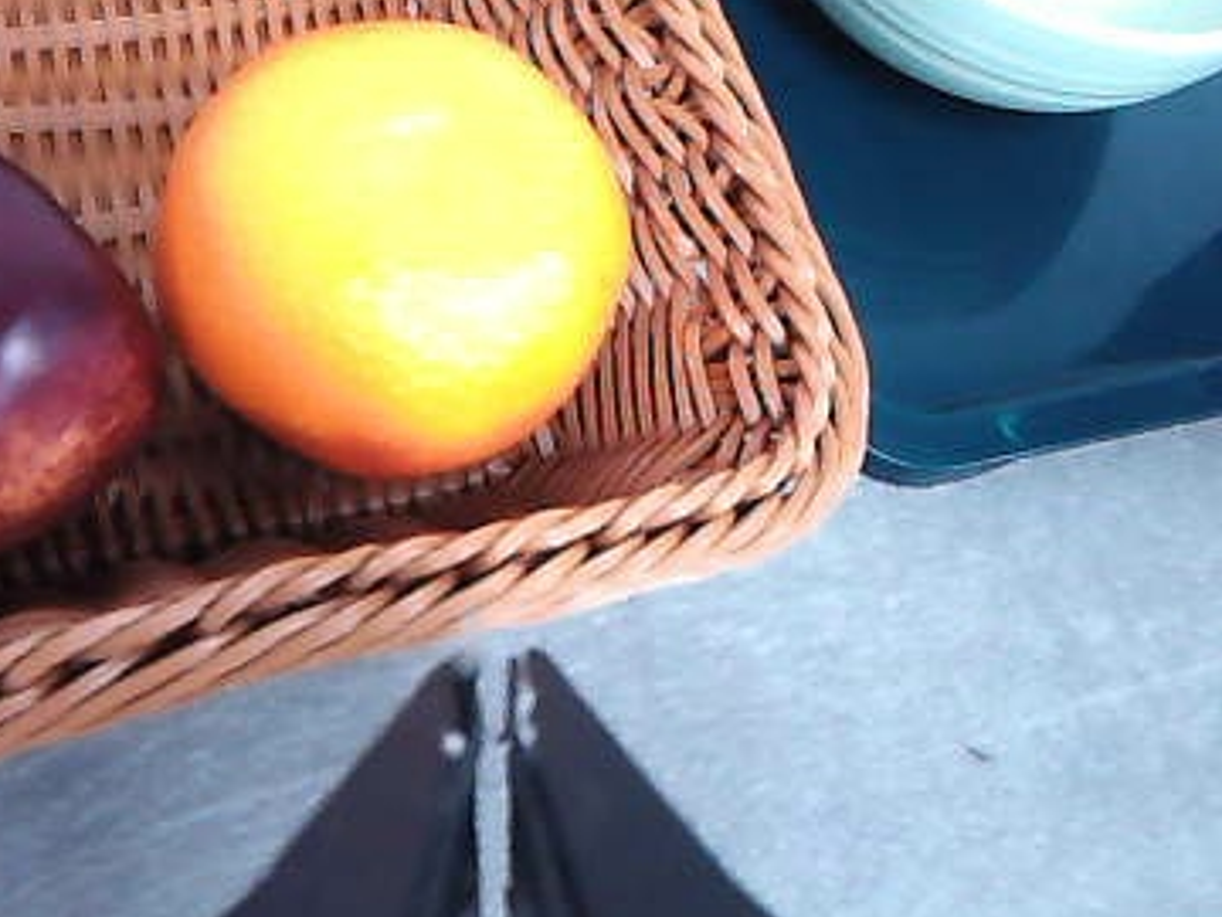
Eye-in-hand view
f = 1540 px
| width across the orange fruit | 72 mm. |
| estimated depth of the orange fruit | 228 mm. |
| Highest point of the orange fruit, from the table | 74 mm. |
